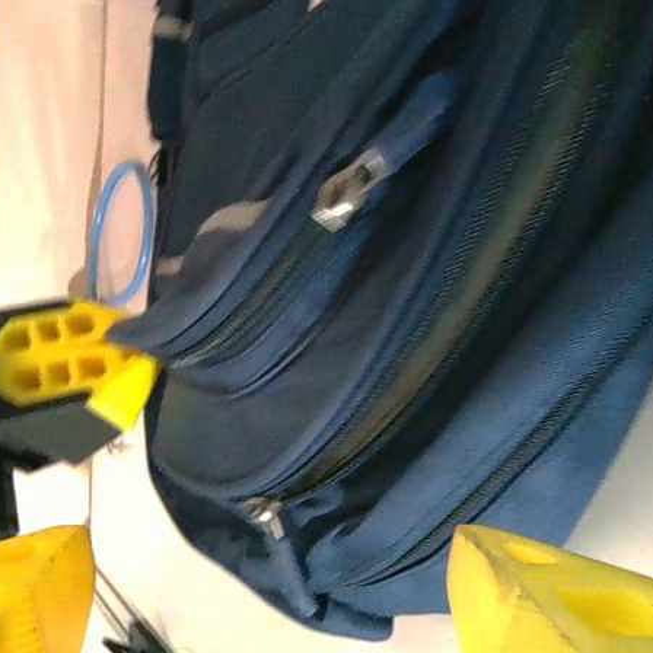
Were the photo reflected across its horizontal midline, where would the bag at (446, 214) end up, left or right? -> right
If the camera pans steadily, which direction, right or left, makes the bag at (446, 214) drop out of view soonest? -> left
